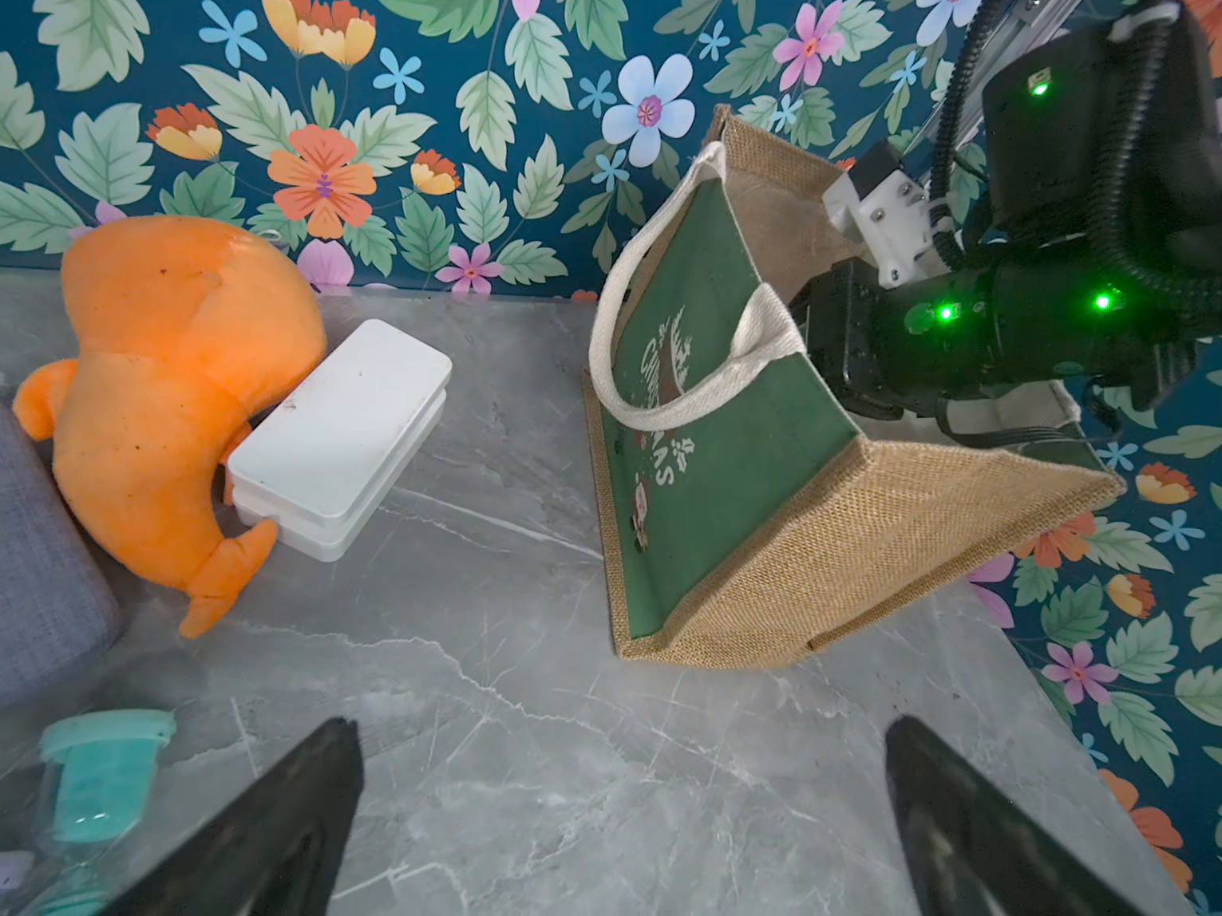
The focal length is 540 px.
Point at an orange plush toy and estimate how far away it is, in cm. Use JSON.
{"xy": [172, 375], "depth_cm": 28.0}
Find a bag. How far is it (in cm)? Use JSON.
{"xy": [718, 471], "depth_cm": 27.6}
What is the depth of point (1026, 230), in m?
0.220
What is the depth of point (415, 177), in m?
0.418
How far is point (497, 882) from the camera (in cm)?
27.5
